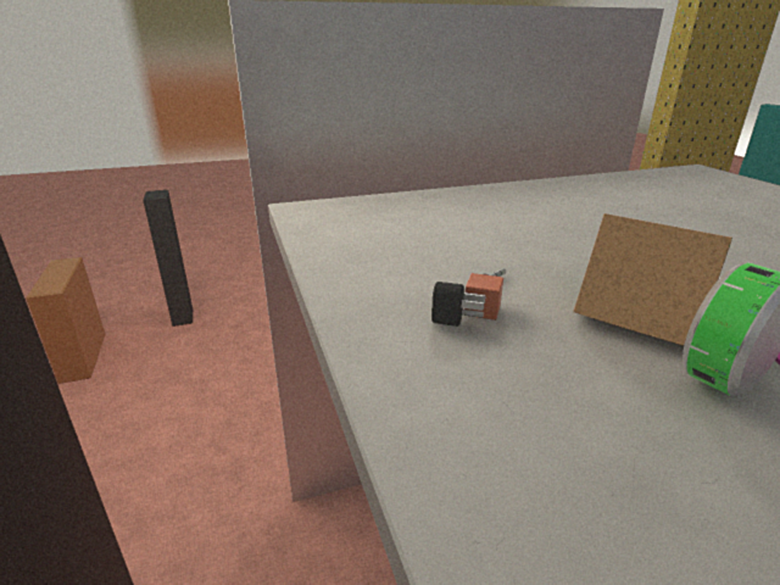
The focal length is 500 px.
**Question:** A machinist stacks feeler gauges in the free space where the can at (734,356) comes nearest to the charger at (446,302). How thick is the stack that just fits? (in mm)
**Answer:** 140

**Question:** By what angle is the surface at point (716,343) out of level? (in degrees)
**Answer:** 82

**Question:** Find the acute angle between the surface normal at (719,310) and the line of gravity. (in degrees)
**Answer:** 56

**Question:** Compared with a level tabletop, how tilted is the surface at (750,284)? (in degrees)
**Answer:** 24

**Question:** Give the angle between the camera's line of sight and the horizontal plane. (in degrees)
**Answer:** 27

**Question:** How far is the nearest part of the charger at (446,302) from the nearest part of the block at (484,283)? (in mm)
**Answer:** 4

